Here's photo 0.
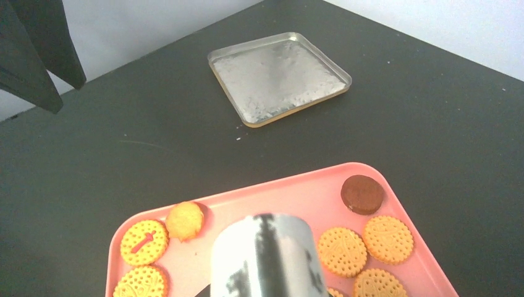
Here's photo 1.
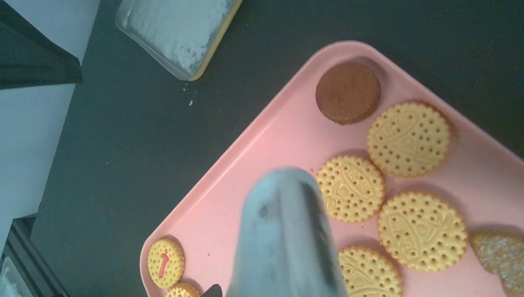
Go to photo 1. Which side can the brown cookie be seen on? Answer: Right.
